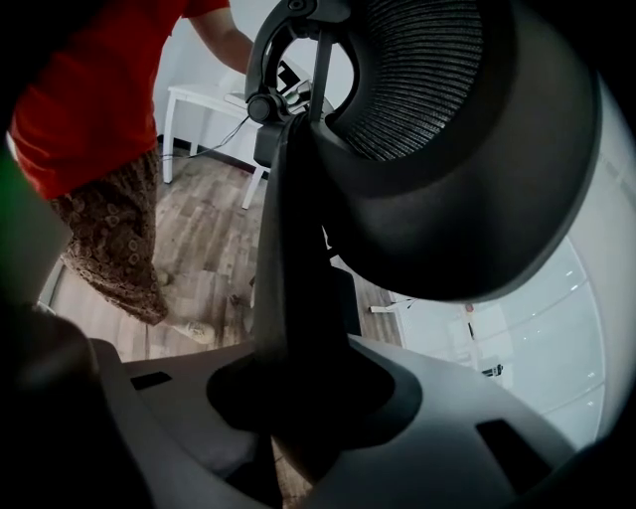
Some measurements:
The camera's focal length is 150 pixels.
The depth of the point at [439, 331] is 142.9 cm.
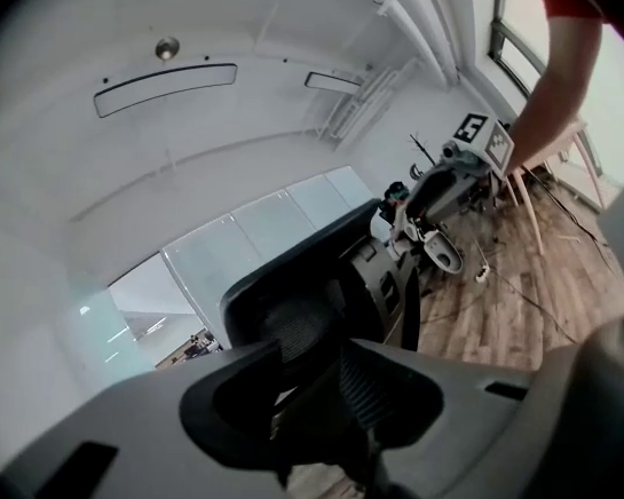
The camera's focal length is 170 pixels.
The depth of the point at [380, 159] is 375.2 cm.
